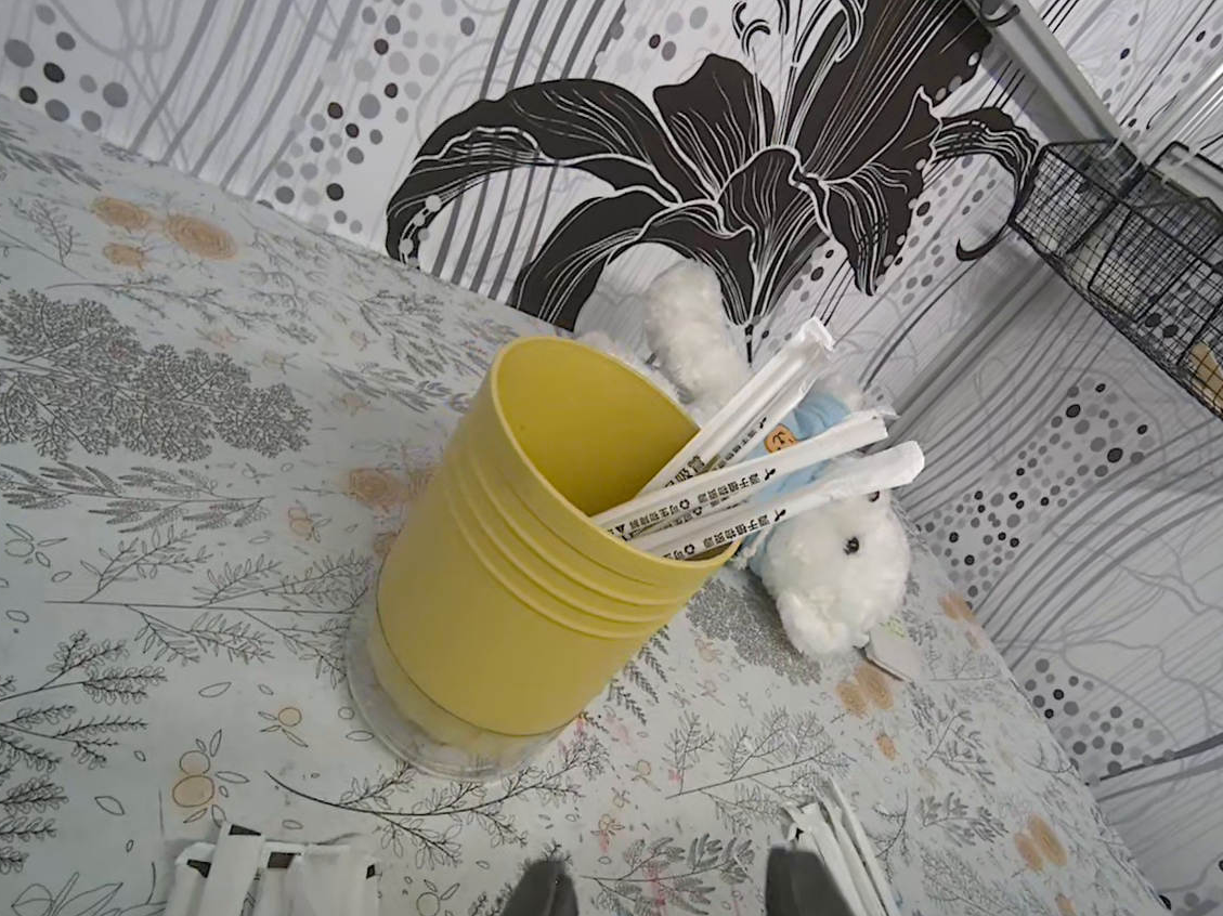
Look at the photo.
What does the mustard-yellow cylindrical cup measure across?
0.10 meters

